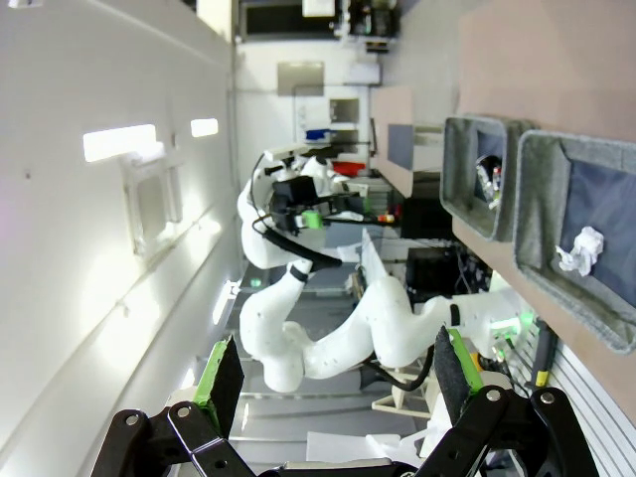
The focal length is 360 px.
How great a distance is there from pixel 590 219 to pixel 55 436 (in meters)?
2.310

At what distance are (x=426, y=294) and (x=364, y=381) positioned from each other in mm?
1207

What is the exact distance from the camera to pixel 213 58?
4697 mm

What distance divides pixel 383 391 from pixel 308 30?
5.776m

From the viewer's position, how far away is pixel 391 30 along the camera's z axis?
4.230m

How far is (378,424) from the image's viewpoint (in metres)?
3.310

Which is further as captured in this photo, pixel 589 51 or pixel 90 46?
pixel 90 46

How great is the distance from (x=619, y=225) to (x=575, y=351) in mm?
210

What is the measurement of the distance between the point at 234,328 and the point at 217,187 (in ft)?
6.548

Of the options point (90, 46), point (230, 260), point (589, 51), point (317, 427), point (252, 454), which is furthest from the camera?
point (230, 260)

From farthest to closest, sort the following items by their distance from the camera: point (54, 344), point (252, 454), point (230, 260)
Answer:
point (230, 260) > point (252, 454) > point (54, 344)

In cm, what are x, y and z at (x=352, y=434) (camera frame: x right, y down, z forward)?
(33.7, 178.9, 319.9)

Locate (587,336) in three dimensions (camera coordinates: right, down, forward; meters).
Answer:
(0.399, 0.129, 0.422)

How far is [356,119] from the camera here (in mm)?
6063

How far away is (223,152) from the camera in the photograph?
5.375 metres

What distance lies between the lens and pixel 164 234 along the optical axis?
3247 millimetres

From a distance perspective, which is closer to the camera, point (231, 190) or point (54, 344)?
point (54, 344)

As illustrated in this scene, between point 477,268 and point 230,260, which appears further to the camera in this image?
point 230,260

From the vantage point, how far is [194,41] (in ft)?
12.651

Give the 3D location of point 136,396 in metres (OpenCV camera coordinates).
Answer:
(-1.385, 1.129, 2.409)

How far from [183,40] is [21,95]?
2.745 m

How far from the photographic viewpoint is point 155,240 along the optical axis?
2.985m

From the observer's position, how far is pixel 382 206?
220.2cm
